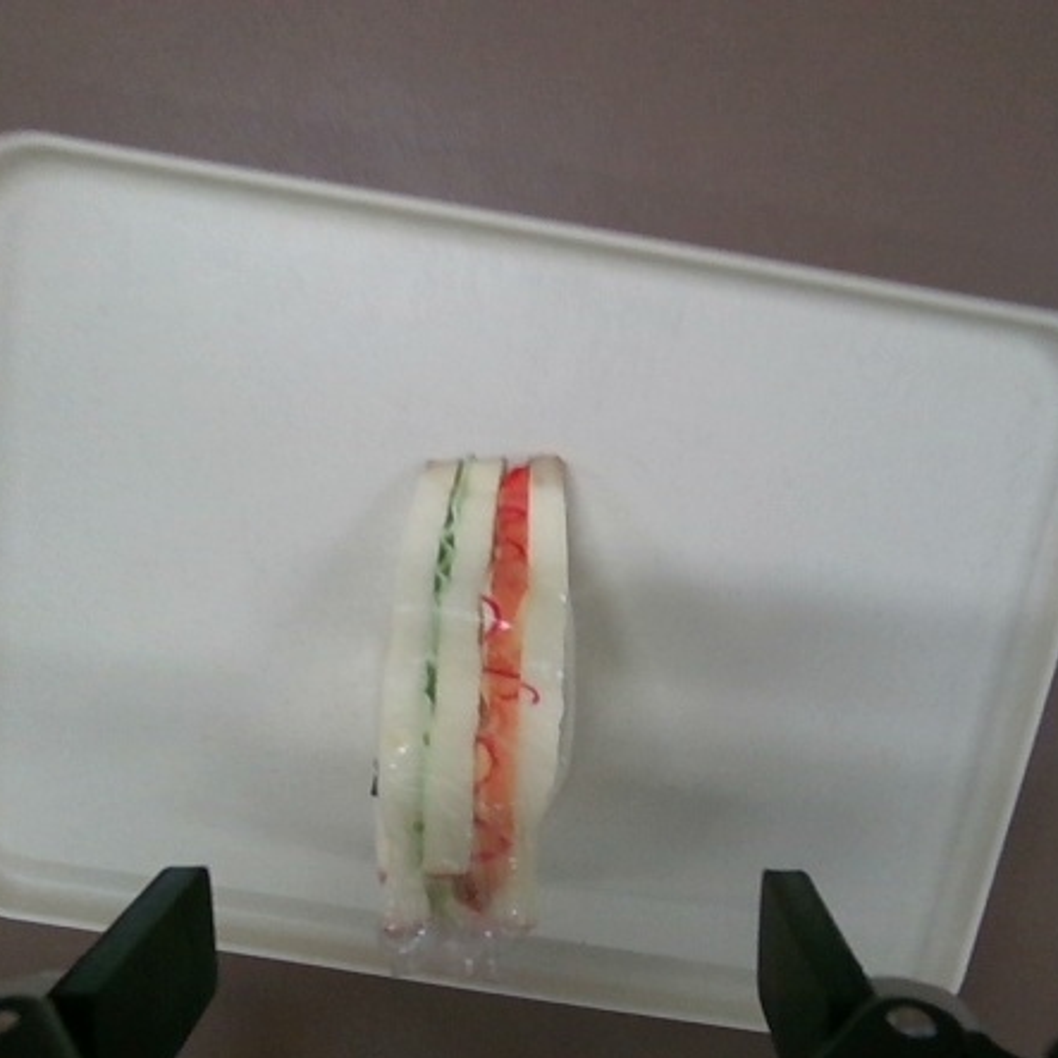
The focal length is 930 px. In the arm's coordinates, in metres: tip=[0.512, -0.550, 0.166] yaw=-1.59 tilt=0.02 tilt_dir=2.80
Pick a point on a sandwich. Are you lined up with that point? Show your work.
Sandwich: at (466, 696)
Going straight down, the gripper lands at: (519, 708)
Offset right in the picture ≈ -0.014 m
Offset up in the picture ≈ 0.003 m
Picture right, in the arm's axes = (cos(yaw), sin(yaw)) = (cos(-1.59), sin(-1.59)) = (-0.019, -1.000)
Picture up, in the arm's axes = (-sin(yaw), cos(yaw)) = (1.000, -0.019)
Move = offset right * picture right + offset up * picture up = -0.014 * (-0.019, -1.000) + 0.003 * (1.000, -0.019) = (0.003, 0.014) m
Goal = tip + move = (0.512, -0.550) + (0.003, 0.014) = (0.515, -0.536) m
Length of the move = sqrt(0.003^2 + 0.014^2) = 0.014 m
Lined up (within 0.02 m)? 0.014 < 0.02, so yes
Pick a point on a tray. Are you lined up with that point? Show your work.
Tray: at (106, 481)
Going straight down, the gripper lands at: (519, 708)
Offset right in the picture ≈ -0.140 m
Offset up in the picture ≈ 0.060 m
Picture right, in the arm's axes = (cos(yaw), sin(yaw)) = (cos(-1.59), sin(-1.59)) = (-0.019, -1.000)
Picture up, in the arm's axes = (-sin(yaw), cos(yaw)) = (1.000, -0.019)
Move = offset right * picture right + offset up * picture up = -0.140 * (-0.019, -1.000) + 0.060 * (1.000, -0.019) = (0.063, 0.139) m
Goal = tip + move = (0.512, -0.550) + (0.063, 0.139) = (0.575, -0.411) m
Length of the move = sqrt(0.063^2 + 0.139^2) = 0.153 m
Lined up (within 0.02 m)? 0.153 >= 0.02, so no
